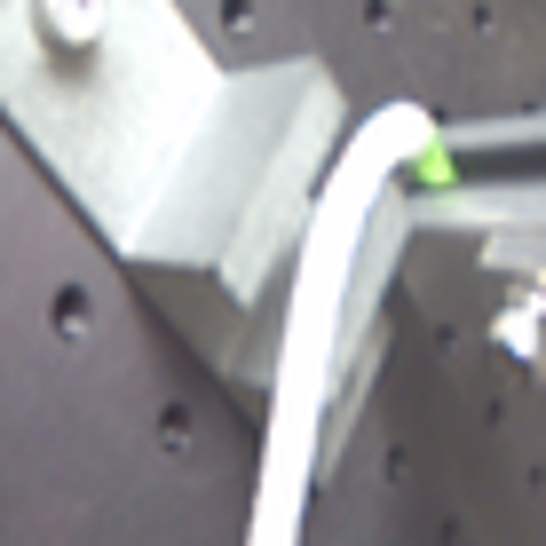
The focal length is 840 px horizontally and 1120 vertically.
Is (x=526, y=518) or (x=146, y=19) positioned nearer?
(x=146, y=19)

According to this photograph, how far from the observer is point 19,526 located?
122 millimetres

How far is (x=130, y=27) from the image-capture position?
0.127m

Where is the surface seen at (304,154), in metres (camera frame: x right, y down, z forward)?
(0.004, -0.012, 0.116)

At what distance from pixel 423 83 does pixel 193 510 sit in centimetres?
8.2

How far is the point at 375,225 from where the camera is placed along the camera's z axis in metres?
0.125

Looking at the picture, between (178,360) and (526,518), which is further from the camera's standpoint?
(526,518)

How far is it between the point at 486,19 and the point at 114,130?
0.331 ft

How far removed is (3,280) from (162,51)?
37mm

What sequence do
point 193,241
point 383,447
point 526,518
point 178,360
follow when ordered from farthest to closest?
point 526,518
point 383,447
point 178,360
point 193,241

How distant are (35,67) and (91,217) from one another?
0.064 ft

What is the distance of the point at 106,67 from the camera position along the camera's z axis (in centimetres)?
12.5

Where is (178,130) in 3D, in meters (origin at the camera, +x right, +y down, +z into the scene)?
(-0.015, -0.017, 0.133)

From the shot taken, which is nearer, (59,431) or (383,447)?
(59,431)

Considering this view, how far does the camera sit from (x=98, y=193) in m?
0.125

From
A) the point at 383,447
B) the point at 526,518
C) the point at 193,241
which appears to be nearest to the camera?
the point at 193,241

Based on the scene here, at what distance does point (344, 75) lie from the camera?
0.159 m

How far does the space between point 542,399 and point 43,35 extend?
0.145 meters

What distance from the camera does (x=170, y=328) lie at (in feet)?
0.451

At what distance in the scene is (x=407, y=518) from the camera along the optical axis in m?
0.176

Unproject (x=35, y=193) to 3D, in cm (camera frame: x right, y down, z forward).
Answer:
(-3.6, -0.9, 12.2)

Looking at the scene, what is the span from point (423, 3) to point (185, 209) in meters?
0.077

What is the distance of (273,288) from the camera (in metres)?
0.139
